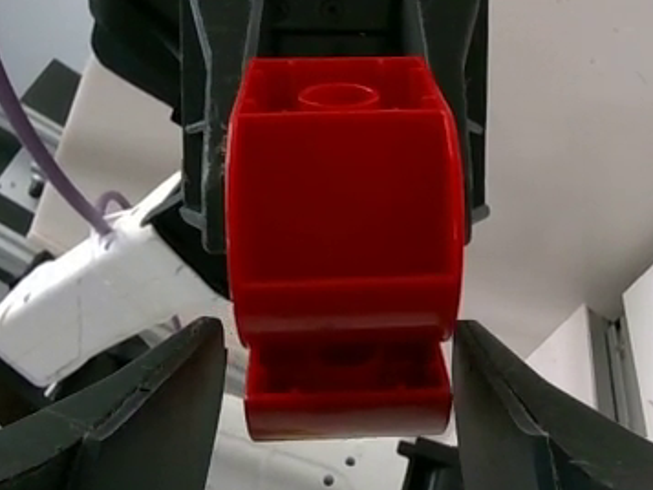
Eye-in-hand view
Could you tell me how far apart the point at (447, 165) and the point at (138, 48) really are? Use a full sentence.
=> A string stretched from the point at (447, 165) to the point at (138, 48) would measure 21.8 cm.
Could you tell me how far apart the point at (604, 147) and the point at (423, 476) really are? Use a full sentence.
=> A string stretched from the point at (604, 147) to the point at (423, 476) would measure 33.0 cm.
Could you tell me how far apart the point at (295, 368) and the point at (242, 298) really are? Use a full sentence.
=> A string stretched from the point at (295, 368) to the point at (242, 298) would measure 2.2 cm.
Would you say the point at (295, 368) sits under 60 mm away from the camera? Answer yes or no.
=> No
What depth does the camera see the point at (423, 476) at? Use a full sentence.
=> The camera is separated from the point at (423, 476) by 46.7 cm.
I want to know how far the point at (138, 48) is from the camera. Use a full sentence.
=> The camera sees the point at (138, 48) at a depth of 28.6 cm.
